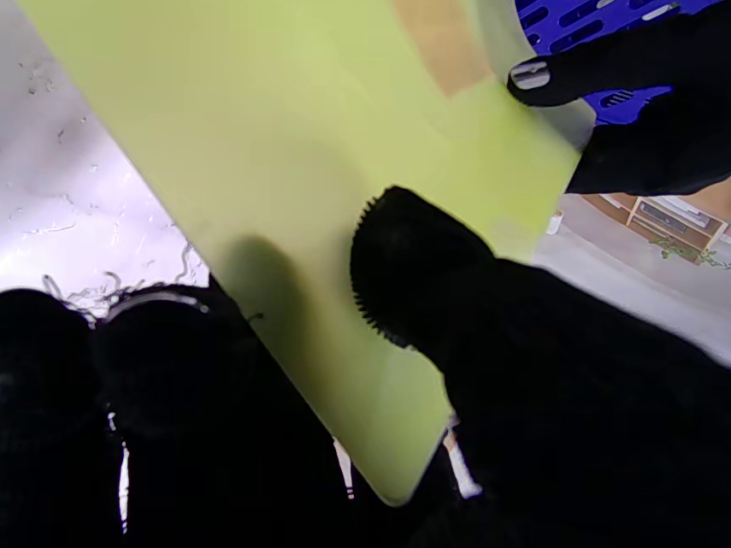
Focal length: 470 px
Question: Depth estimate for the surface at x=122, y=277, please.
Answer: 21.9 cm.

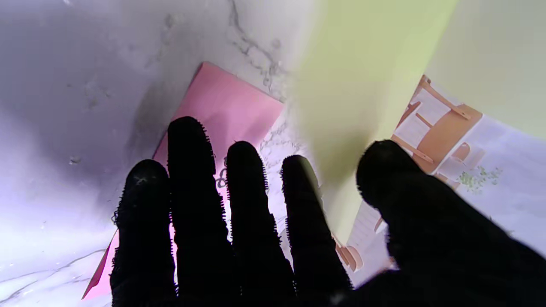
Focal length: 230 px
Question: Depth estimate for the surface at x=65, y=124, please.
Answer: 7.7 cm.

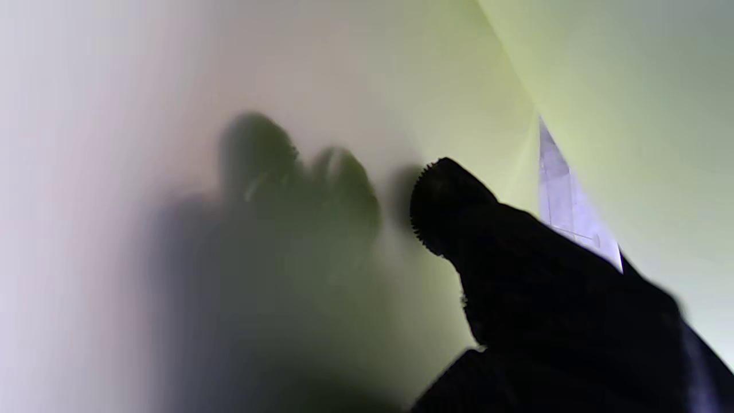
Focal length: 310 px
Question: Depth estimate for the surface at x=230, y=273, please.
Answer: 6.7 cm.

